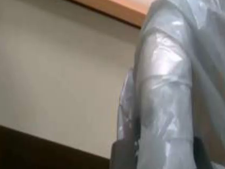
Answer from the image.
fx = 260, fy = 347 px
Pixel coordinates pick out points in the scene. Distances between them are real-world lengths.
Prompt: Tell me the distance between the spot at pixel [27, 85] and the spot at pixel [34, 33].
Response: 2.1 inches

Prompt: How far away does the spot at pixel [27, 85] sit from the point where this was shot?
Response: 14.4 inches

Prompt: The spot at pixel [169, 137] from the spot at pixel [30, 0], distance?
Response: 11.2 inches

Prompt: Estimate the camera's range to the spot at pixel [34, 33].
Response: 13.9 inches

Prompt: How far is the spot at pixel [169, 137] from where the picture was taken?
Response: 4.2 inches

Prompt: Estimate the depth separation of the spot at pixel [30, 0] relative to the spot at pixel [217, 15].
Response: 7.7 inches

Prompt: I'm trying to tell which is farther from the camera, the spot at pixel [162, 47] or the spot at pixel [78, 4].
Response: the spot at pixel [78, 4]

